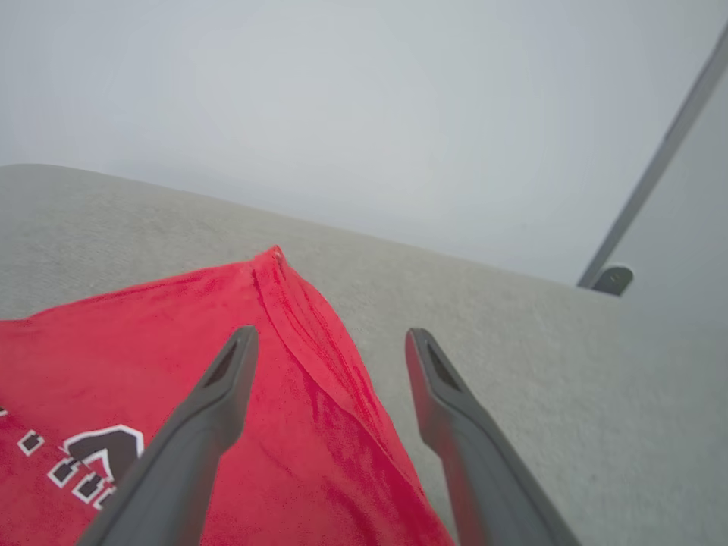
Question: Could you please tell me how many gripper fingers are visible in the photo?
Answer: Two gripper fingers.

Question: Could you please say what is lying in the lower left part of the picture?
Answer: It is a piece of red fabric with a black and white design on it.

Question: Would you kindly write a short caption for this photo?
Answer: A robot gripper reaches toward a surface in front of a pale backdrop.

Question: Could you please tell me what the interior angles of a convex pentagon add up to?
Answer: The interior angles of a convex pentagon add up to 540 degrees.

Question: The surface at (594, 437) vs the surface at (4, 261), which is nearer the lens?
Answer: The surface at (594, 437)

